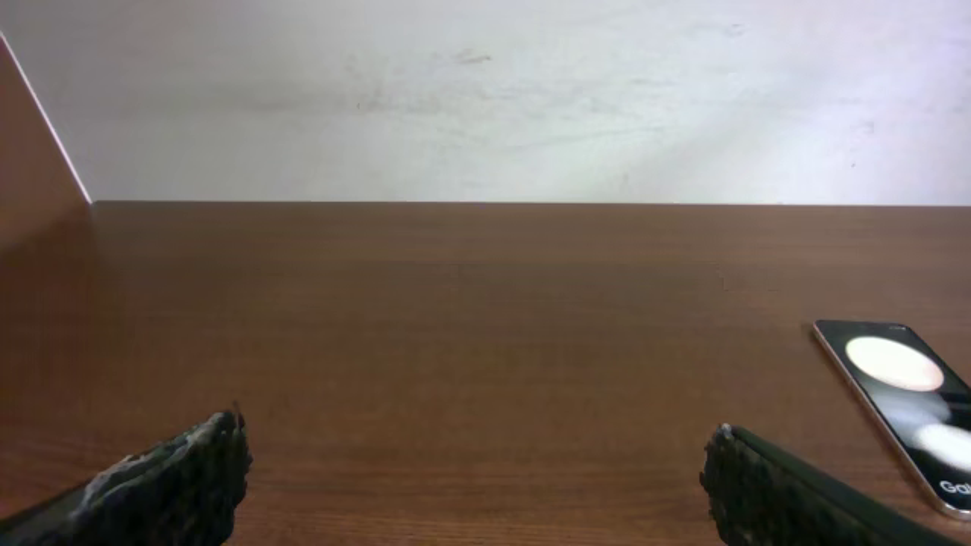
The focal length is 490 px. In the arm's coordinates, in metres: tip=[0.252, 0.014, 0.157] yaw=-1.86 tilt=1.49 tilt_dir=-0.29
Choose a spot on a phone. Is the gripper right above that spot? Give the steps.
Phone: pixel (915, 395)
Where the gripper would land: below the image
Gap right in the image ≈ 0.283 m
Gap up in the image ≈ 0.175 m
Image right, in the arm's axes = (cos(yaw), sin(yaw)) = (cos(-1.86), sin(-1.86)) = (-0.285, -0.958)
Image up, in the arm's axes = (-sin(yaw), cos(yaw)) = (0.958, -0.285)
Move = gap right * image right + gap up * image up = 0.283 * (-0.285, -0.958) + 0.175 * (0.958, -0.285) = (0.087, -0.321) m
Target = tip + move = (0.252, 0.014) + (0.087, -0.321) = (0.339, -0.307) m
Distance to move = sqrt(0.087^2 + (-0.321)^2) = 0.333 m
Lined up (within 0.02 m)? 0.333 >= 0.02, so no
